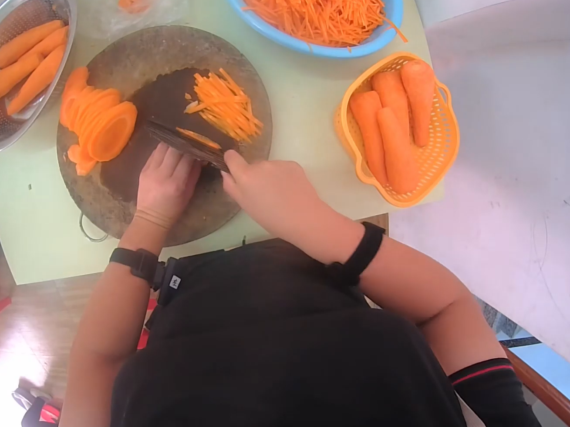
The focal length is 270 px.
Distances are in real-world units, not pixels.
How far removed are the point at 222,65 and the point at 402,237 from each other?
114.4 cm

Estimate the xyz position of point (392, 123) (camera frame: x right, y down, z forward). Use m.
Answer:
(0.172, -0.142, 0.386)

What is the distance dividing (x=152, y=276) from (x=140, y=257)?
3.4cm

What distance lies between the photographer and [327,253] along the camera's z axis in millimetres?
271

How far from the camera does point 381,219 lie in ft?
4.49

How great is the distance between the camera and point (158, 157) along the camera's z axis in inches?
11.85

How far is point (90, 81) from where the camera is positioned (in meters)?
0.29

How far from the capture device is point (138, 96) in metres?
0.32

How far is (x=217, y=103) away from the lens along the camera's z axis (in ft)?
1.11

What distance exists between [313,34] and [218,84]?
0.528 feet

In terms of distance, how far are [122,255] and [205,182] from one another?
0.16 m

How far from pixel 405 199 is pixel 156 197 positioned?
15.13 inches

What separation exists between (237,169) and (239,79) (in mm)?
165

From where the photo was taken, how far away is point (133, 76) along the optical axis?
30.8 cm

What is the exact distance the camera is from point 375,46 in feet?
1.06

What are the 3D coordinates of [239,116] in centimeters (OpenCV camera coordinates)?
(-6.2, -13.5, 35.4)

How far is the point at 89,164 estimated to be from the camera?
1.020 feet

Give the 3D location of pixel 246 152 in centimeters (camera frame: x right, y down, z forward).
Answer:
(-5.5, -8.9, 38.0)
